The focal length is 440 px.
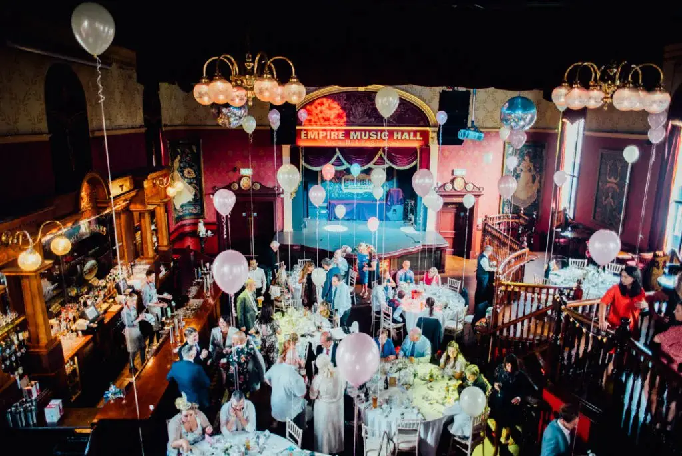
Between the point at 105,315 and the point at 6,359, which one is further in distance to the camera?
the point at 105,315

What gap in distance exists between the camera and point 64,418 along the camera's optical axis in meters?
5.17

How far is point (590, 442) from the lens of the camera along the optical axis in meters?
5.02

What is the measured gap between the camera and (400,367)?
239 inches

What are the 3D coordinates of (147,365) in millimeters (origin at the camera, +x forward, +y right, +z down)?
(6211, -2745, 1941)

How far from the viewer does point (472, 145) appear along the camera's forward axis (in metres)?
13.5

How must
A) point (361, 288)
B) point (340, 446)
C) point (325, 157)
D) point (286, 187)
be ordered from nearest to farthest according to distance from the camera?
point (340, 446), point (286, 187), point (361, 288), point (325, 157)

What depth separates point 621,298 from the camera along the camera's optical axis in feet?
16.7

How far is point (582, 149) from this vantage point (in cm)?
1158

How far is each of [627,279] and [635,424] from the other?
1532 millimetres

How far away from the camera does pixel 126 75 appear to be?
28.8 ft

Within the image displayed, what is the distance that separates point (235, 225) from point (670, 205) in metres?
11.0

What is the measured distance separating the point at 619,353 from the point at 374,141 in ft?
32.7

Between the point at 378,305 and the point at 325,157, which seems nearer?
the point at 378,305

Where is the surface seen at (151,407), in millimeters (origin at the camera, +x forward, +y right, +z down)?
(5137, -2223, 2098)

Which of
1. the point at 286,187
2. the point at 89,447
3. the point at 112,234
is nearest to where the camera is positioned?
the point at 89,447

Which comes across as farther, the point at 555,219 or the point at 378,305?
the point at 555,219

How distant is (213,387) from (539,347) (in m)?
5.18

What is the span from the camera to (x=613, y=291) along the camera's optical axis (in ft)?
17.1

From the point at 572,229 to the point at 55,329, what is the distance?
11.3m

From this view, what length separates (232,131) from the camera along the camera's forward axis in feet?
43.6

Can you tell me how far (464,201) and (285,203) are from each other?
5406 mm

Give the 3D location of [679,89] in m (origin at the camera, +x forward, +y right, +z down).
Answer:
(8.01, 6.18, -2.54)
